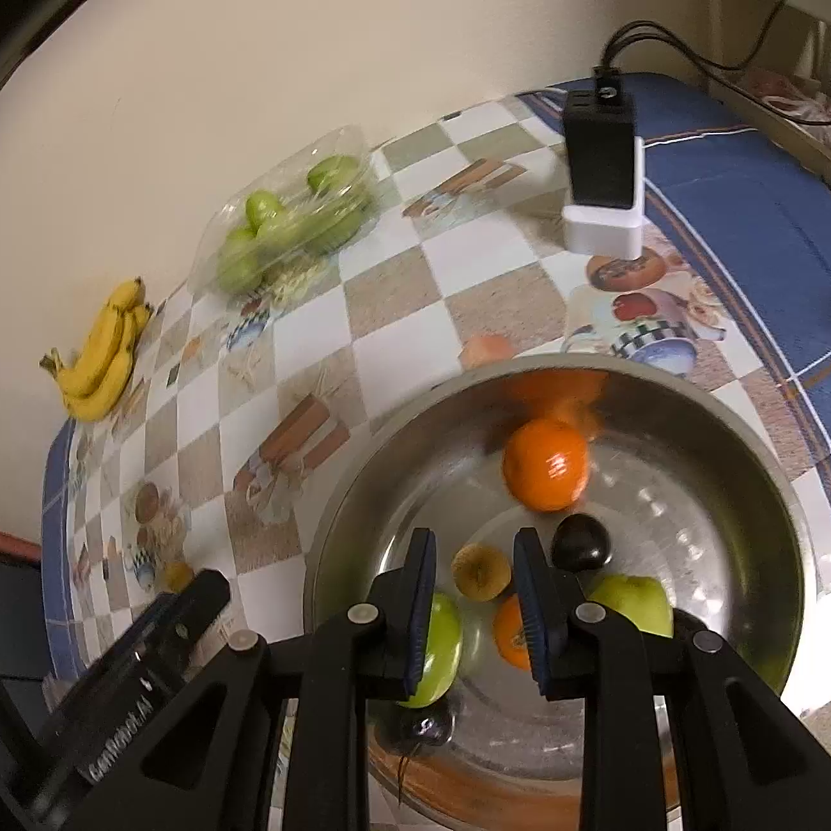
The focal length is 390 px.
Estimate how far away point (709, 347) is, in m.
0.182
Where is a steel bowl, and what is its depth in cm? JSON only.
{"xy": [697, 506], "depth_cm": 16.2}
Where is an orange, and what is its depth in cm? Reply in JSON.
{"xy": [544, 454], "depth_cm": 15.7}
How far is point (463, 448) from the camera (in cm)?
19.8
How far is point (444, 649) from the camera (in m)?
0.154
